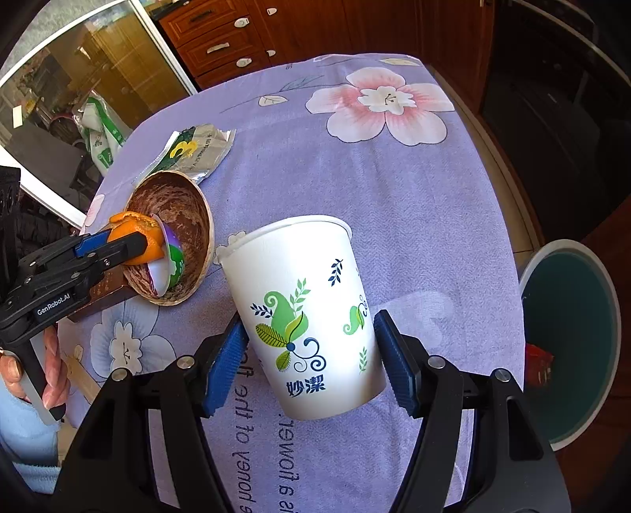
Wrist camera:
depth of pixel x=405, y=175 6.8 inches
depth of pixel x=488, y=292 4.9 inches
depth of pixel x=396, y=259 5.9 inches
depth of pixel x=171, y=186 6.4 inches
